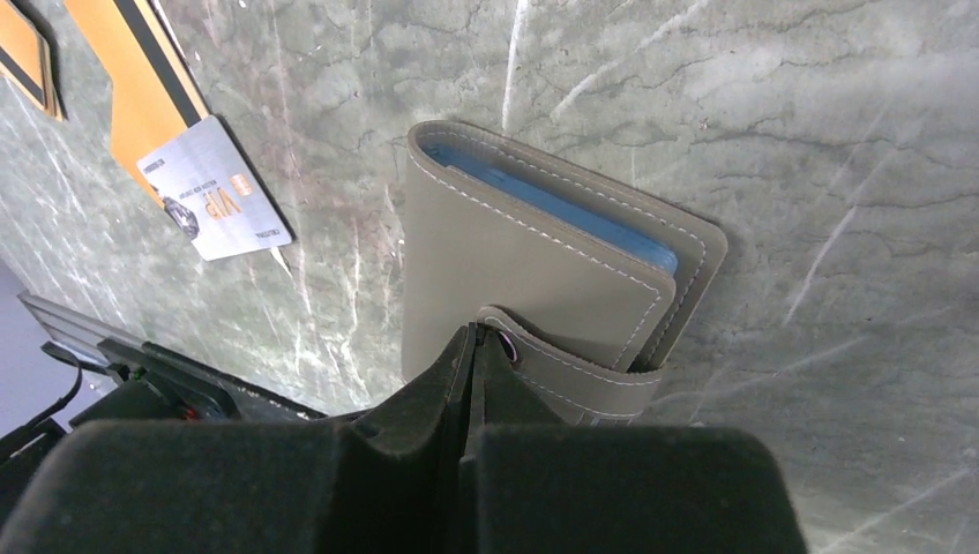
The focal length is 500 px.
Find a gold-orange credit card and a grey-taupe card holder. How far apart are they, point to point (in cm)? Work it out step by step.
Gold-orange credit card: at (157, 103), depth ≈ 17.1 cm
Grey-taupe card holder: at (548, 253), depth ≈ 11.8 cm
Difference across the image ≈ 14.0 cm
Depth difference = 17.1 - 11.8 = 5.3 cm
Straight-line distance = √(difference across the image² + depth difference²) = √(14.0² + 5.3²) = 15.0 cm
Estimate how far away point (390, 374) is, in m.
0.20
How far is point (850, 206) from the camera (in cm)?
8.7
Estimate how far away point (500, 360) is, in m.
0.11
